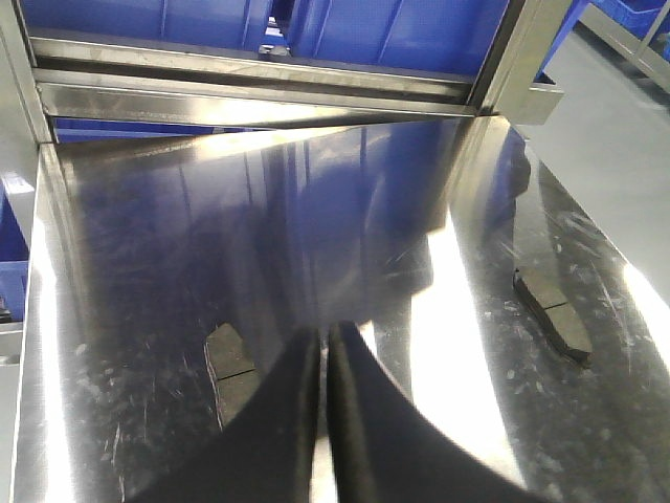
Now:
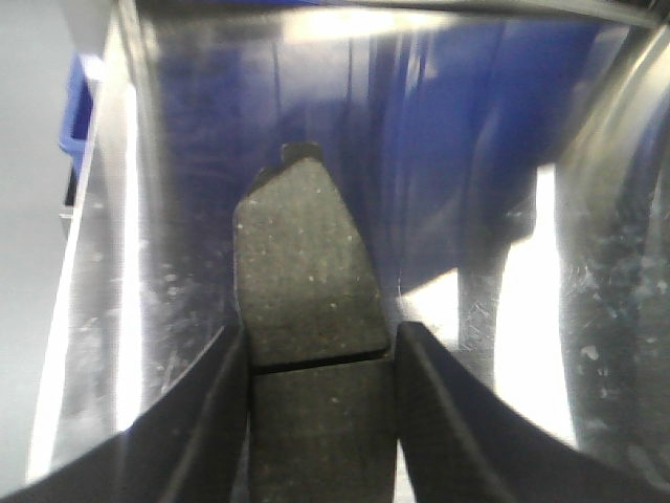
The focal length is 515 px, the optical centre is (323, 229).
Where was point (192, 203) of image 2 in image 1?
[121, 308]
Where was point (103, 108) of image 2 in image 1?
[35, 242]
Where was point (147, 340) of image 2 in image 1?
[93, 427]
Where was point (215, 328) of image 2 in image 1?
[149, 405]
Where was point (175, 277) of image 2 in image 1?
[112, 370]
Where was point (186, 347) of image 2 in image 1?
[128, 424]
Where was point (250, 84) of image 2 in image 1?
[163, 202]
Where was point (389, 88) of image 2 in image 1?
[279, 190]
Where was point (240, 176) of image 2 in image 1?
[161, 279]
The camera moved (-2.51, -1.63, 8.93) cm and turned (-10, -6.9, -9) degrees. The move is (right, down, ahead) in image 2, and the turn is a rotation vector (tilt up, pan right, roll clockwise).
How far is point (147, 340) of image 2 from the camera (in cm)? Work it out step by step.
Same point in image 1: (93, 427)
Lens distortion: small
With the camera's turn undone = (93, 427) rotated by (10, 6.9, 9) degrees = (153, 293)
Disparity in y = 293 - 340 = -47 px
Pixels from centre = 293 - 229 = 64 px
Depth = (focal length * move down - pixels from centre * move ahead) / disparity = (515 * (-1.63) - 64 * 8.93) / (-47) = (-839.45 - 571.52) / (-47) = -1410.97 / (-47) = 30.0 cm
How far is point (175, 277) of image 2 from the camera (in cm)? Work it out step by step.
Same point in image 1: (112, 370)
Lens distortion: small
With the camera's turn undone = (112, 370) rotated by (10, 6.9, 9) degrees = (175, 246)
Disparity in y = 246 - 277 = -31 px
Pixels from centre = 246 - 229 = 17 px
Depth = (focal length * move down - pixels from centre * move ahead) / disparity = (515 * (-1.63) - 17 * 8.93) / (-31) = (-839.45 - 151.81) / (-31) = -991.26 / (-31) = 32.0 cm
